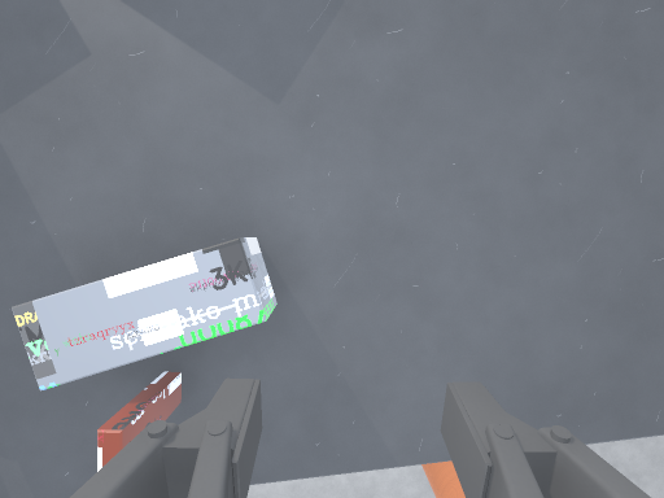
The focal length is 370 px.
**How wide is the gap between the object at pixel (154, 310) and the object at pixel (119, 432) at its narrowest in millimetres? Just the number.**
19

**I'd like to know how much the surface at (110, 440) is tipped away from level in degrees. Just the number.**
0

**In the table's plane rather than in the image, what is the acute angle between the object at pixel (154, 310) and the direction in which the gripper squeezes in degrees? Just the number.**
18

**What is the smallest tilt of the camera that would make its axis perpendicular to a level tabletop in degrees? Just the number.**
3

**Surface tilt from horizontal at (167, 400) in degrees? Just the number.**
90

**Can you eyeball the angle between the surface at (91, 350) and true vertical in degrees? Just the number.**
90

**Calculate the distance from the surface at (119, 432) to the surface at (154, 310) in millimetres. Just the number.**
51

